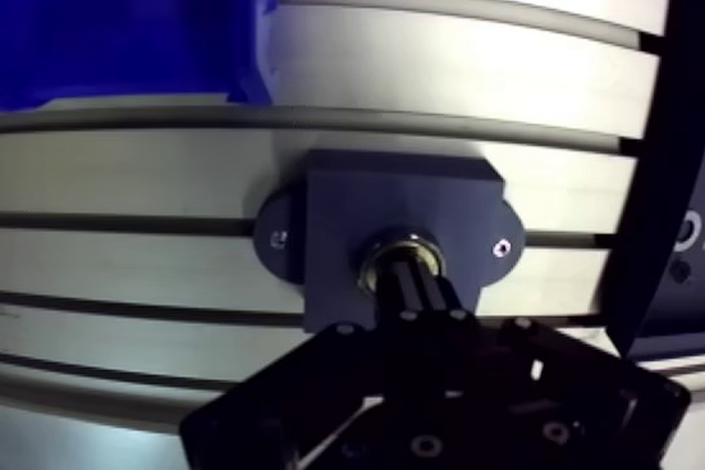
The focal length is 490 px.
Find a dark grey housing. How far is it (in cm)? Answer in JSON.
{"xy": [334, 206], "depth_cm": 18.1}
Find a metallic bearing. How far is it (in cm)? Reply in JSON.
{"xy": [404, 254], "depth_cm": 18.1}
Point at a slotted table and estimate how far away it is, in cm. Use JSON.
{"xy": [104, 168], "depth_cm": 19.9}
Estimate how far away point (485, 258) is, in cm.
19.0
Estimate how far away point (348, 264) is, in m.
0.191
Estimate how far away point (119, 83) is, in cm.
14.6
